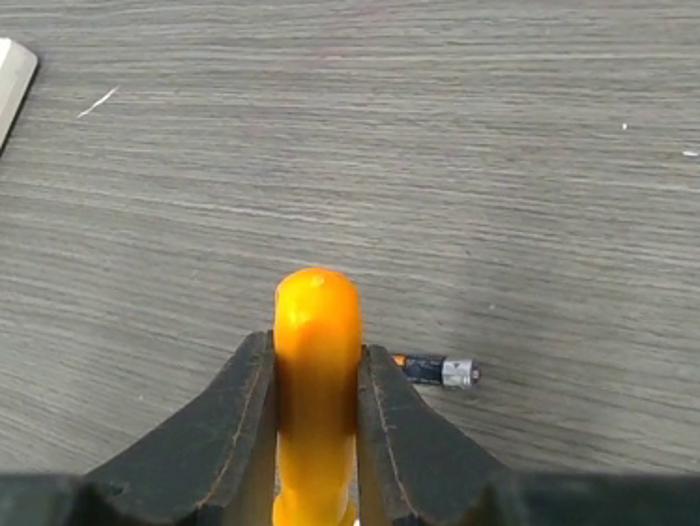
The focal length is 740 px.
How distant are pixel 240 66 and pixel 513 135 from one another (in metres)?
0.13

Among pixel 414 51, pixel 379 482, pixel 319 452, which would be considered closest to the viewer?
pixel 379 482

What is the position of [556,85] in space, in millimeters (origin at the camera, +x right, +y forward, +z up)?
(69, 248, 60)

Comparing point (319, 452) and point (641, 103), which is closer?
point (319, 452)

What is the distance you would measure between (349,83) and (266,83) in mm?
39

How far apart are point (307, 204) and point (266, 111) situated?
0.05 meters

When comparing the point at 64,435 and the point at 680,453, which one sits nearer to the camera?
the point at 680,453

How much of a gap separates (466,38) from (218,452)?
21.6cm

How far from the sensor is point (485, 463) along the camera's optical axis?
0.09m

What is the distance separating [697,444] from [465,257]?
8.8cm

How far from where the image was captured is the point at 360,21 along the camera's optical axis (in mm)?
291

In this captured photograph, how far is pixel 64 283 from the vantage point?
31.9 cm

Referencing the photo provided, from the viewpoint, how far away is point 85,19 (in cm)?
36.6

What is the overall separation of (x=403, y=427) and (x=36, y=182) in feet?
0.98

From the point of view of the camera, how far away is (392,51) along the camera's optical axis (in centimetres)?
28.0

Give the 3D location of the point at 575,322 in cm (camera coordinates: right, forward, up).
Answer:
(6.8, 22.3, -1.8)

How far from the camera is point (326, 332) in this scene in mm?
125

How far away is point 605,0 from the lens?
249 mm

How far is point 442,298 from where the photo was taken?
243mm

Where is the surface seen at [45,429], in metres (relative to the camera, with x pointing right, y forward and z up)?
(-0.126, 0.299, -0.069)

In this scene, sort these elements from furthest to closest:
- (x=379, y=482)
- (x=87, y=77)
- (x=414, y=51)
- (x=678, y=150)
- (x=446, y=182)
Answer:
(x=87, y=77), (x=414, y=51), (x=446, y=182), (x=678, y=150), (x=379, y=482)

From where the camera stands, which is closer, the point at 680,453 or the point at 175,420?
the point at 175,420

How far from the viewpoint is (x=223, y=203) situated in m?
0.29
